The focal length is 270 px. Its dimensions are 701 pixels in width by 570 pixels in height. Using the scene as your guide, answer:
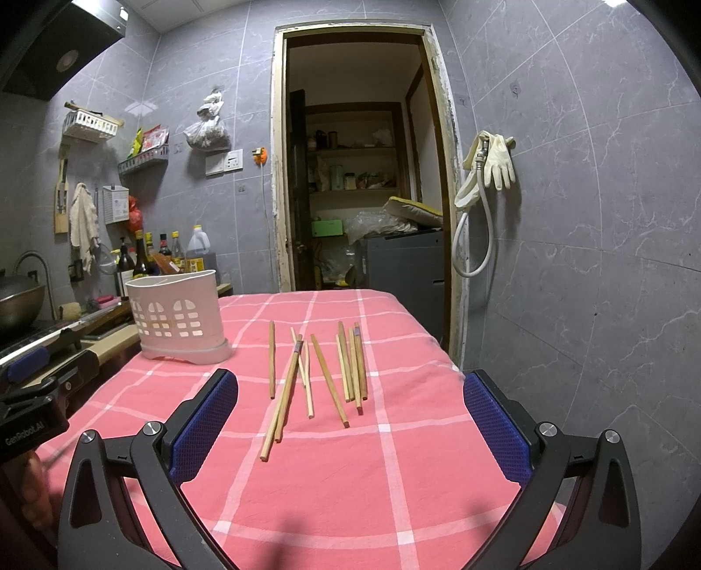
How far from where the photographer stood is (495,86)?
66.0cm

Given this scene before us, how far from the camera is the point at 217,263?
3.339 ft

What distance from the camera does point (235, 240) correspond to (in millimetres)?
1004

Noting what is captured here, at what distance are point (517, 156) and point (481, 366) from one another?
0.890 meters

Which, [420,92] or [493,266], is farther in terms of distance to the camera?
[420,92]

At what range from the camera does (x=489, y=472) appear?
13.9 centimetres

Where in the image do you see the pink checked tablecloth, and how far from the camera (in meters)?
(416, 461), 0.165 meters

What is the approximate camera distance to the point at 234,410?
242 mm

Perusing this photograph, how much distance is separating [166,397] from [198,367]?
0.279ft

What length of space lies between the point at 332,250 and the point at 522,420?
2.262 meters

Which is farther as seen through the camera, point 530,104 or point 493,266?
point 493,266

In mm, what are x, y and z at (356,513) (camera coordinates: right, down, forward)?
(5, 137, 126)

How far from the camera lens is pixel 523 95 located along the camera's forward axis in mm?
536

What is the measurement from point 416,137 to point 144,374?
223.7 cm

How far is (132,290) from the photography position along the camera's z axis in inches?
12.75

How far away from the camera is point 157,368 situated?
319 mm

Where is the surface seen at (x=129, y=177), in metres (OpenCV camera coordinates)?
(-1.042, -0.551, 0.881)

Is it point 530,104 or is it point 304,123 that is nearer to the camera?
point 530,104
